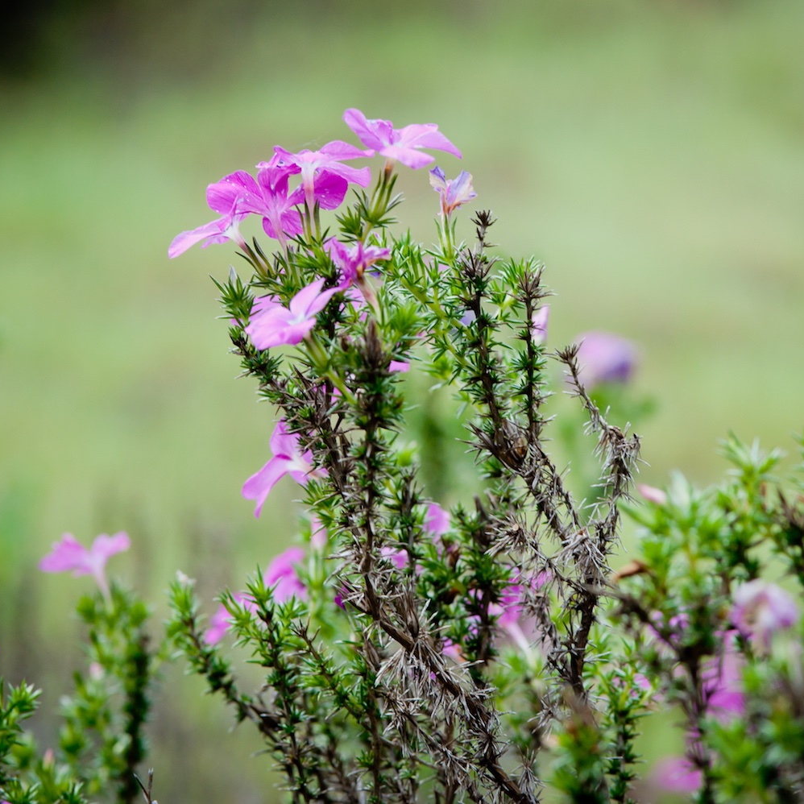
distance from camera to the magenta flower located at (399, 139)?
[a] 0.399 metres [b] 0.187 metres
b
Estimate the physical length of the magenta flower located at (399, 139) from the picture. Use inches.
0.9 inches
